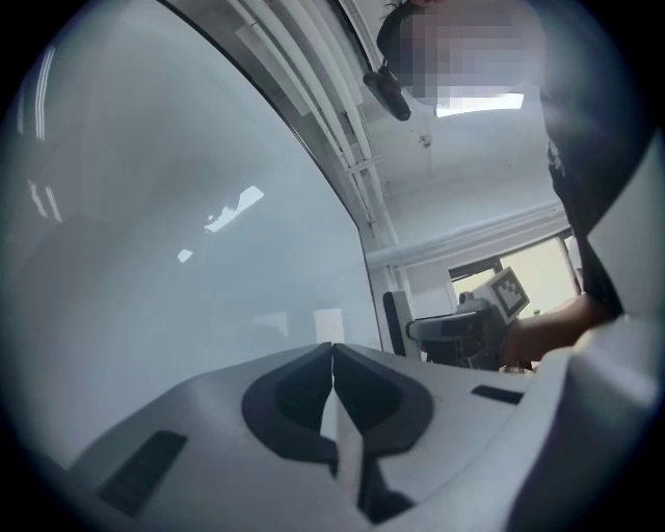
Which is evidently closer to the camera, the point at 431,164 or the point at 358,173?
the point at 358,173

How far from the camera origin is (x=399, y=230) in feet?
7.461

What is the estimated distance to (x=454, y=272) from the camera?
2050mm

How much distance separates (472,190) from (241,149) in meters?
3.460

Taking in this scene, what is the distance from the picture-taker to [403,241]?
7.181ft

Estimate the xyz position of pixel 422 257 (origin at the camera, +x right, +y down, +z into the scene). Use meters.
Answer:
(1.328, -0.130, 2.156)

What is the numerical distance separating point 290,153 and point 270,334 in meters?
0.295

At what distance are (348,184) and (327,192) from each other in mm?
2188

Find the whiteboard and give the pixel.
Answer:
(156, 207)

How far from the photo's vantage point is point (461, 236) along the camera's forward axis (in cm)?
161.8

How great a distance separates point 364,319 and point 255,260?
34.4 cm

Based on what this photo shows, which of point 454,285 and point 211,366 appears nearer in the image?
point 211,366

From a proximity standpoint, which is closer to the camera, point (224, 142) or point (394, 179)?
point (224, 142)

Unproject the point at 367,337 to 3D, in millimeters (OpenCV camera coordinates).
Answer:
(88, 186, 383)

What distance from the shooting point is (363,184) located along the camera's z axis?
175.5cm

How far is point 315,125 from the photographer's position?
1398 mm

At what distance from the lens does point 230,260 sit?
105 mm

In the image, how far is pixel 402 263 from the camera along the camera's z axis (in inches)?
82.94
